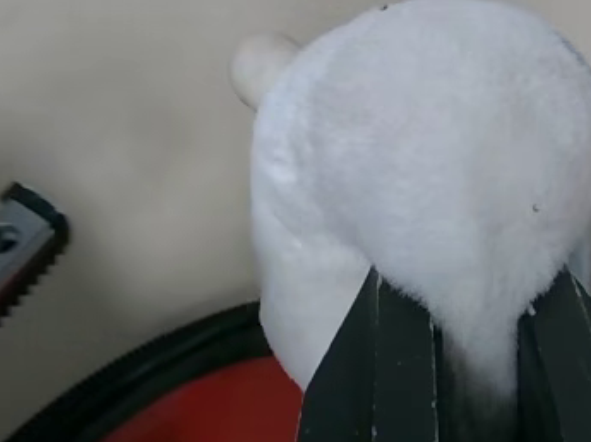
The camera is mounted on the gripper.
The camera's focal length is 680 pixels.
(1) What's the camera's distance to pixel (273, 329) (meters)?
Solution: 0.11
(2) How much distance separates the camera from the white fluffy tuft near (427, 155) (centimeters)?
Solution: 7
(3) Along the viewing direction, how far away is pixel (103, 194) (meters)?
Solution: 0.20
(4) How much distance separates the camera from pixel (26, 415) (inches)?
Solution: 7
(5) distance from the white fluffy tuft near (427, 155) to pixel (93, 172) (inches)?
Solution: 6
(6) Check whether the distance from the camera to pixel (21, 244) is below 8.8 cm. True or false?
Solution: False
